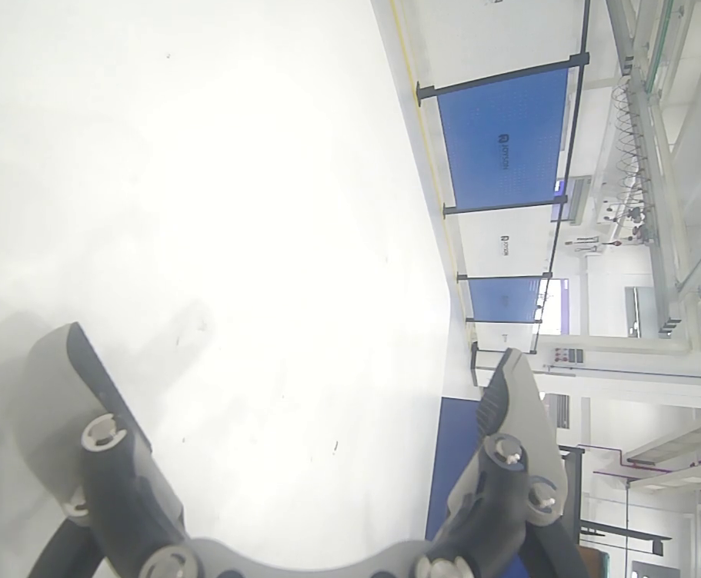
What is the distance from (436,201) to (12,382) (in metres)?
4.14

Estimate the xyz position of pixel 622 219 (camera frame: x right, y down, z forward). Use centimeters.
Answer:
(464.4, -118.1, 678.1)

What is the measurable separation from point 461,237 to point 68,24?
4727 millimetres

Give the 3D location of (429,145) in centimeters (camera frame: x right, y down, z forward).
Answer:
(70.9, -128.9, 358.1)

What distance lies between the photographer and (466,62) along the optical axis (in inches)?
114.92

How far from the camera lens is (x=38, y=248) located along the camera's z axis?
0.329 feet

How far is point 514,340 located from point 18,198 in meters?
7.08

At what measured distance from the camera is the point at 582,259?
23.345ft

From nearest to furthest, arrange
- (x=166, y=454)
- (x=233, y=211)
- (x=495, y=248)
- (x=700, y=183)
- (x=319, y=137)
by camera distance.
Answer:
(x=166, y=454) < (x=233, y=211) < (x=319, y=137) < (x=495, y=248) < (x=700, y=183)

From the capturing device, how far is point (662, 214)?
6.13 metres

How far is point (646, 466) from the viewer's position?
8.29m

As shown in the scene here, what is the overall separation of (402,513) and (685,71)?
759.9 centimetres

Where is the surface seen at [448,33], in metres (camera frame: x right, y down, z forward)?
(0.672, -1.769, 2.779)

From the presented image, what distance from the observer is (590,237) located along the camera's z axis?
7.15 meters

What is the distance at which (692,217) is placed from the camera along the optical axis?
5887 mm

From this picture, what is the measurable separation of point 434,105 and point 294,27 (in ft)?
11.02

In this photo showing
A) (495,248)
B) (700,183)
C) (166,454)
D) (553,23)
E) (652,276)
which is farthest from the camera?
(652,276)

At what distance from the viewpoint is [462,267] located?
16.868 ft

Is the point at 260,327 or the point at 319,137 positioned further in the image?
the point at 319,137

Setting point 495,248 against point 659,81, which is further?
point 659,81

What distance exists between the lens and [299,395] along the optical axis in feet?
0.79

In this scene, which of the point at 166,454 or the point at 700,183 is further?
the point at 700,183

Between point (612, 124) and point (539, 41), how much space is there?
5.27 metres
